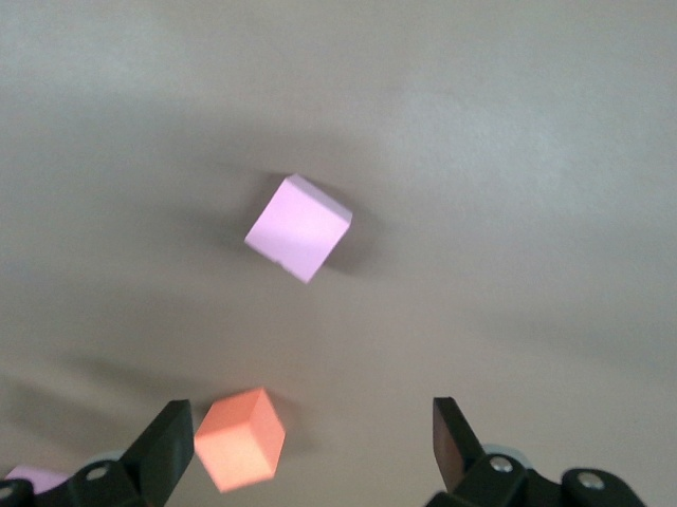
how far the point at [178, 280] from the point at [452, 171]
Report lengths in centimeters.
28.2 centimeters
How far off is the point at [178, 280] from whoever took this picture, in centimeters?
40.5 centimeters
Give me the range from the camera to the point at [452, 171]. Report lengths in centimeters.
36.2 centimeters
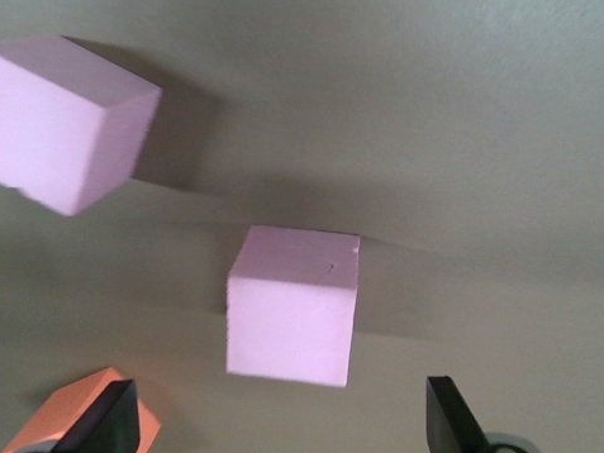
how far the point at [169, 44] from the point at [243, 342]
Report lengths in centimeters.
16.1 centimeters
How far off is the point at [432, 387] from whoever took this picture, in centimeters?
14.1 centimeters
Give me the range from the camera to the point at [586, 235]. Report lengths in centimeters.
26.3 centimeters
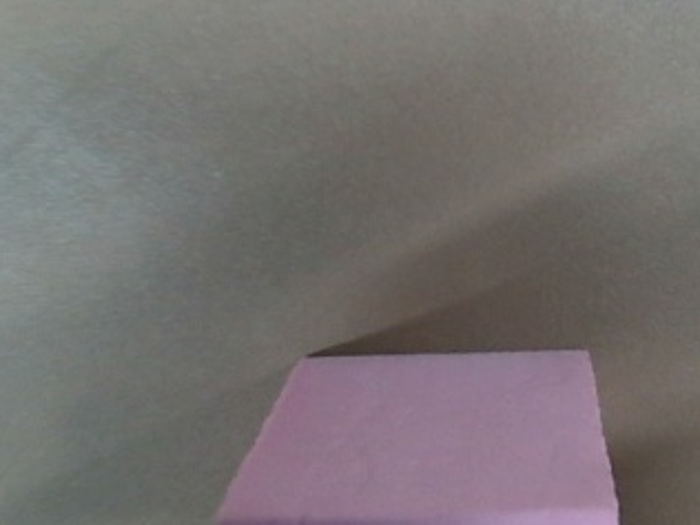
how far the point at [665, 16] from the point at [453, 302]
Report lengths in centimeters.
7.1 centimeters
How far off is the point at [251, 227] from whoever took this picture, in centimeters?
18.3 centimeters
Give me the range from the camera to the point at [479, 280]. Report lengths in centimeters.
17.8 centimeters
